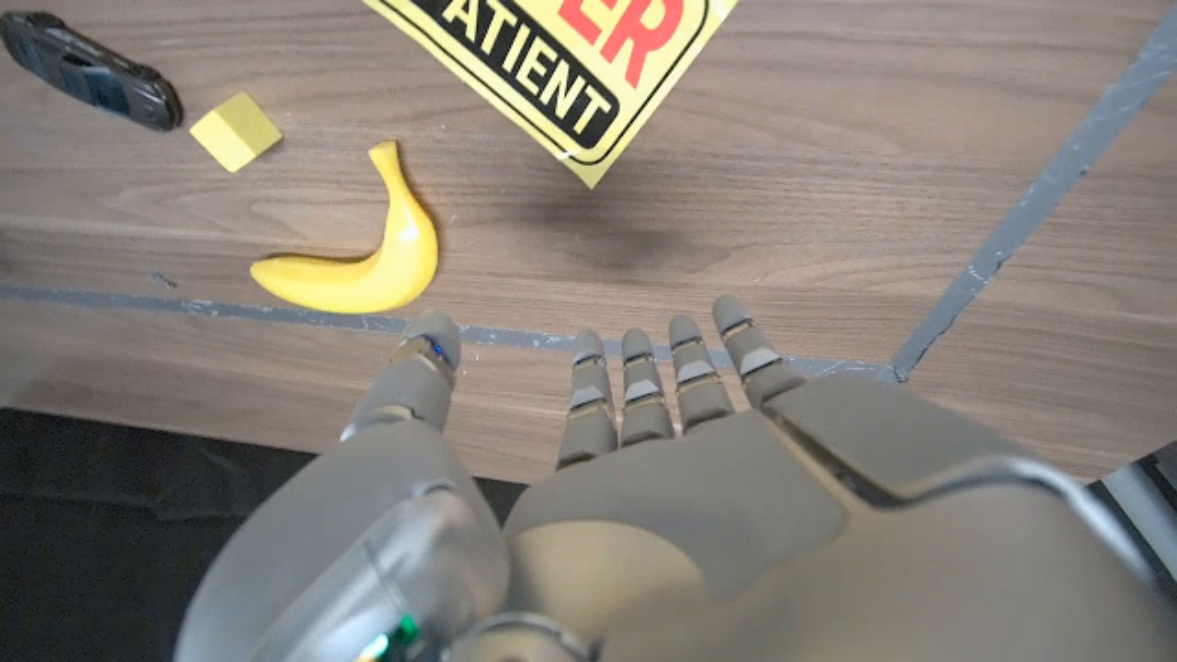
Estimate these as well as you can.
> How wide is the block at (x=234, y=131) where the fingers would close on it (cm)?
3.5 centimeters
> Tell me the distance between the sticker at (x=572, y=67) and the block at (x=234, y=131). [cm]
18.8 centimeters
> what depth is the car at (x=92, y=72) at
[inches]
8.7 inches
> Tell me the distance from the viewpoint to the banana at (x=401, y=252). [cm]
26.3 centimeters
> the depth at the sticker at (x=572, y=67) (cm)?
19.9 centimeters
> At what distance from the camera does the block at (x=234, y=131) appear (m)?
0.224 meters
